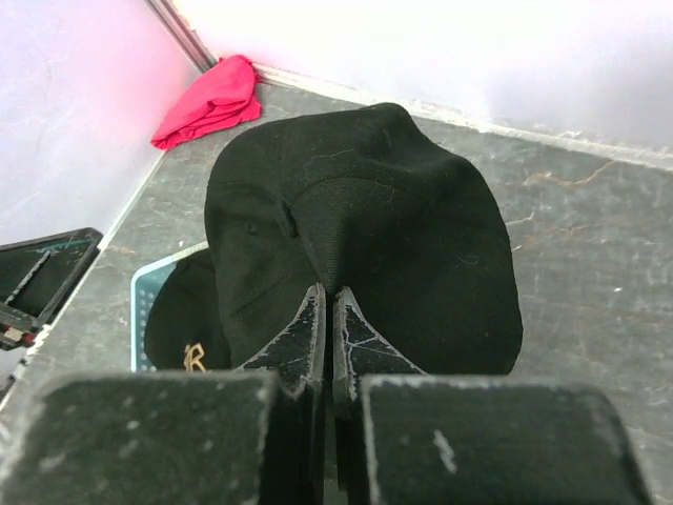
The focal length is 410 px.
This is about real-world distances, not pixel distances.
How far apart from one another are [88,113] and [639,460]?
885 mm

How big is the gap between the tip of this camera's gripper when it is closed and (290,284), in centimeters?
1.8

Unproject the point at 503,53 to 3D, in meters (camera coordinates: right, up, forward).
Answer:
(0.187, 0.224, 0.455)

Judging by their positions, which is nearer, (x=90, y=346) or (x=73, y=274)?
(x=73, y=274)

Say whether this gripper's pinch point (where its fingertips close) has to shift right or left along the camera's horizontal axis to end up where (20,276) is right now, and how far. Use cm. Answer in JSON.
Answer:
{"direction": "left", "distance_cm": 21.8}

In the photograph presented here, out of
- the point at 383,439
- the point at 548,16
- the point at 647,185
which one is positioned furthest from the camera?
the point at 647,185

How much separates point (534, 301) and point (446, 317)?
1.163 feet

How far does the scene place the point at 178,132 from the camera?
0.733 meters

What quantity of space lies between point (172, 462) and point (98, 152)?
0.838m

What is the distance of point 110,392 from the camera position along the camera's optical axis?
3.3 cm

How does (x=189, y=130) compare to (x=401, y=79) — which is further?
(x=189, y=130)

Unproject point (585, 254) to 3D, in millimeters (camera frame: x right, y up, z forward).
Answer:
(285, 0, 467)

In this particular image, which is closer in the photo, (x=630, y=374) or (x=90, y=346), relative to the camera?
(x=630, y=374)

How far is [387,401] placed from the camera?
0.110 feet

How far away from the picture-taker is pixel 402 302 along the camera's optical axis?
15.8cm

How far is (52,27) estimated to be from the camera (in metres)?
0.606

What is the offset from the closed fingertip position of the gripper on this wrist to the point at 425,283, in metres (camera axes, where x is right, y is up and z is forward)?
(0.037, 0.005, 0.013)

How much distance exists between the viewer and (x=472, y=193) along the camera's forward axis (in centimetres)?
17.2

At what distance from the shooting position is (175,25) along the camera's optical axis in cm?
74.6

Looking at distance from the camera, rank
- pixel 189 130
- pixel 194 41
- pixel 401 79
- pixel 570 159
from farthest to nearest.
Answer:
pixel 194 41, pixel 189 130, pixel 401 79, pixel 570 159

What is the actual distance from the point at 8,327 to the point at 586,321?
1.702 ft

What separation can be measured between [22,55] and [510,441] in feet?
2.578

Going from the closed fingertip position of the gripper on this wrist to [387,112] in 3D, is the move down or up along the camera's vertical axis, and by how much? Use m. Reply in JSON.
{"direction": "up", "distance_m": 0.075}

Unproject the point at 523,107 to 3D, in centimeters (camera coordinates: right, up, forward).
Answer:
(23.2, 18.1, 50.7)

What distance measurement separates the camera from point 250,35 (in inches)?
26.90

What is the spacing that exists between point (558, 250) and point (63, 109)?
76.1cm

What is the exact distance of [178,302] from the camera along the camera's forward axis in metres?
0.476
